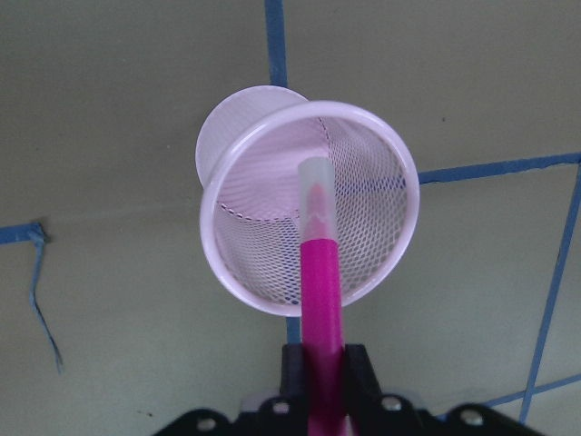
> In the wrist view, how should the gripper be shifted to sit in line with the pink pen seen at (320, 272)?
The end effector points straight at the pink pen seen at (320, 272) after shifting 0.1 cm to the left and 3.7 cm up.
> In the wrist view, how should the gripper be shifted to sit in line with the open cup seen at (254, 227)?
The end effector points straight at the open cup seen at (254, 227) after shifting 3.5 cm to the left and 4.2 cm up.
> How far forward until the jaws are level with the open cup seen at (254, 227)?
Along where the gripper points, the separation between its tips and the open cup seen at (254, 227) is 9.5 cm.
